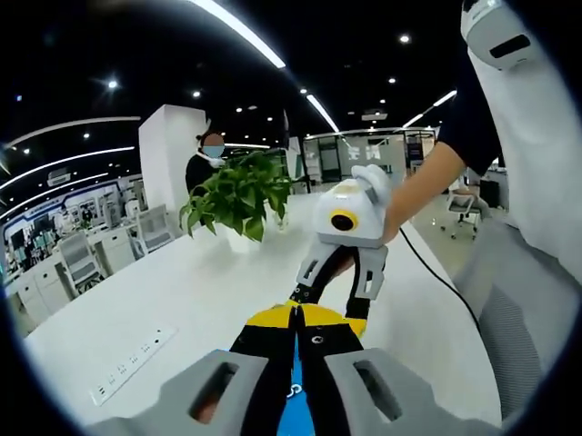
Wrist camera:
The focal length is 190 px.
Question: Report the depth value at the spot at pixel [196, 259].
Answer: 65.4 cm

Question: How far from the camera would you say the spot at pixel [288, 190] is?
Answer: 64.0 cm

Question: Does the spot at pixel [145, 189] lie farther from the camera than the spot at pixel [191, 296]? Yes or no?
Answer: Yes

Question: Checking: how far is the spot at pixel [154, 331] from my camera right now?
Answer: 27.9 cm

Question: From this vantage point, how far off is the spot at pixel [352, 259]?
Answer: 23.3 cm

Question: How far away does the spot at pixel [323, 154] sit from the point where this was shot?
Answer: 556.4 cm

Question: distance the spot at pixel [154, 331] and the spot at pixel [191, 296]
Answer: 15.3 cm

